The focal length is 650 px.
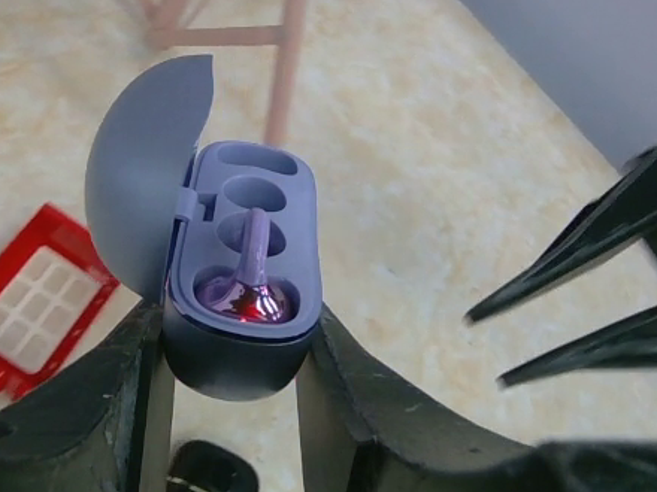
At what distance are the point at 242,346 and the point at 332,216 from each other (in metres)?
0.417

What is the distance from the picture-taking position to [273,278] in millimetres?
114

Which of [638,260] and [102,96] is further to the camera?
[638,260]

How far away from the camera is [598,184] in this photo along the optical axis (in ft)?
2.428

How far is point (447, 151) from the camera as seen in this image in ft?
2.082

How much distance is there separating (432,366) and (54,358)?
277 millimetres

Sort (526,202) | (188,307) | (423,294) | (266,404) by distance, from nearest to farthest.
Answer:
(188,307)
(266,404)
(423,294)
(526,202)

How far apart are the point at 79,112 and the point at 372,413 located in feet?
1.376

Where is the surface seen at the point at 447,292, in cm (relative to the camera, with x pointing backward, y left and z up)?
(-54.4, -9.3, -3.8)

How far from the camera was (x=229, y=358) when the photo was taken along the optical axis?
10.7 centimetres

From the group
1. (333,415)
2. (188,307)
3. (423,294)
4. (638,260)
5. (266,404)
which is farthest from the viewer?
(638,260)

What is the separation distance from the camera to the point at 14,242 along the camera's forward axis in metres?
0.341

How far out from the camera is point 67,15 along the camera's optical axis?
476mm

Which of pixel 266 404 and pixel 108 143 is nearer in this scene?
pixel 108 143

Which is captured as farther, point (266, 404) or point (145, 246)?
point (266, 404)

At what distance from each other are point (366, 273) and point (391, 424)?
0.431 m

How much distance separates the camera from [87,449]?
6.2cm

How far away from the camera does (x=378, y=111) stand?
2.010 ft

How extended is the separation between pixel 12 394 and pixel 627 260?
59.9cm

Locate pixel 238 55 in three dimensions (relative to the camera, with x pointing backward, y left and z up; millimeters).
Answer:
(-552, 79, 166)

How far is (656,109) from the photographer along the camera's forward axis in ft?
2.560

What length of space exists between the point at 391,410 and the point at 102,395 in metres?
0.038

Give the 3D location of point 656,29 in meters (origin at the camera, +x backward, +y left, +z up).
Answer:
(-0.745, -0.349, 0.236)
